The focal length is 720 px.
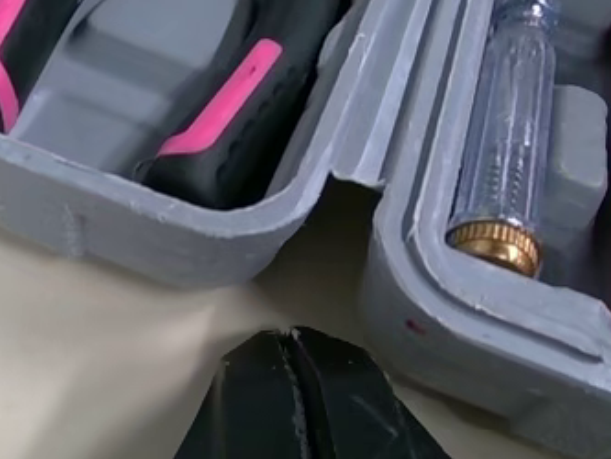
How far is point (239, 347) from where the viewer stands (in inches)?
3.52

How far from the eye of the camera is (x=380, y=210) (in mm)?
91

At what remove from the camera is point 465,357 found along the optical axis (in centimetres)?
8.6

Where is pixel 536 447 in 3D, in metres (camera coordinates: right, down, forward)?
(0.031, 0.030, 0.100)

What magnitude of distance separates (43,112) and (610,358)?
84mm

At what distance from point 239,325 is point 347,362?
0.02 m

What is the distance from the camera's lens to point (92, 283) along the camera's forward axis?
98 millimetres

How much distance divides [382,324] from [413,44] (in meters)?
0.04

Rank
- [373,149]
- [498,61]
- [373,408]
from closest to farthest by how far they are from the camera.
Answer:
[373,408]
[373,149]
[498,61]

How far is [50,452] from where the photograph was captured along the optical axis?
8.3cm

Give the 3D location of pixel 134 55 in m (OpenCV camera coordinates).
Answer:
(-0.027, -0.027, 0.113)

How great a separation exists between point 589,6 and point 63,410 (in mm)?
118

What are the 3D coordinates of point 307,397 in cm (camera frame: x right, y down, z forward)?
(0.0, 1.9, 8.0)

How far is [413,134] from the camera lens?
9.9cm

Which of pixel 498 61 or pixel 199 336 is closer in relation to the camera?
pixel 199 336

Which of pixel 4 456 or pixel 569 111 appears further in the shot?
pixel 569 111

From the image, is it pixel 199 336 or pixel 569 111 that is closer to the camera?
pixel 199 336

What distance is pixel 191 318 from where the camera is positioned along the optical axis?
0.324 ft

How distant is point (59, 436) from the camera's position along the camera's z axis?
0.276 ft

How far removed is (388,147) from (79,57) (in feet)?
0.17

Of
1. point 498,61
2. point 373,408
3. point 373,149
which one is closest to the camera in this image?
point 373,408

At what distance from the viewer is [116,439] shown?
0.284ft

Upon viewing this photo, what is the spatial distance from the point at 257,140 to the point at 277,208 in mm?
16
